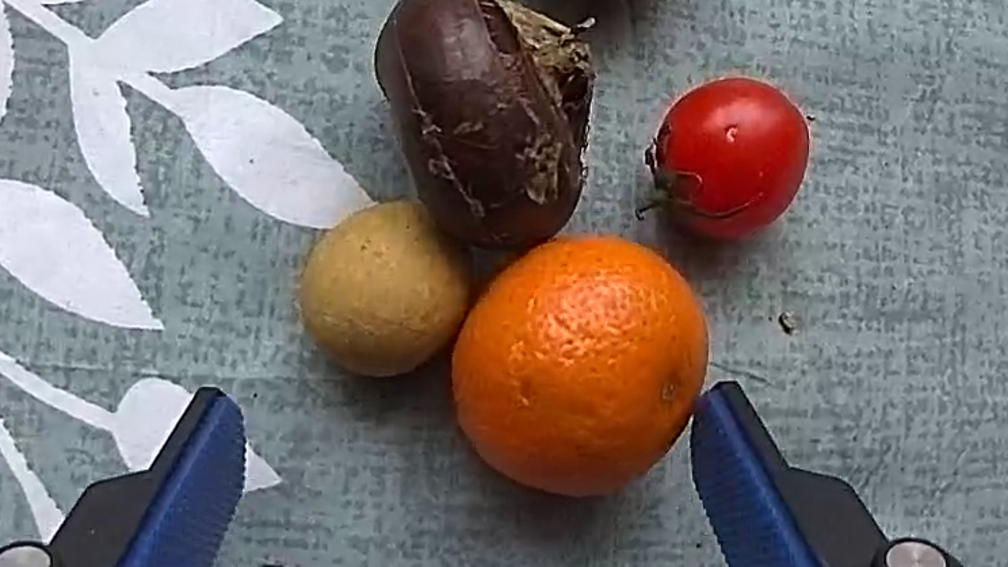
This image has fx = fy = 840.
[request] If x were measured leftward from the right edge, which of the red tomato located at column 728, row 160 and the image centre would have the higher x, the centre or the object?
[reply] the centre
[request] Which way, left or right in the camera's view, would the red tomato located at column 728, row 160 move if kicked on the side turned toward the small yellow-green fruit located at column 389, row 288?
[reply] right
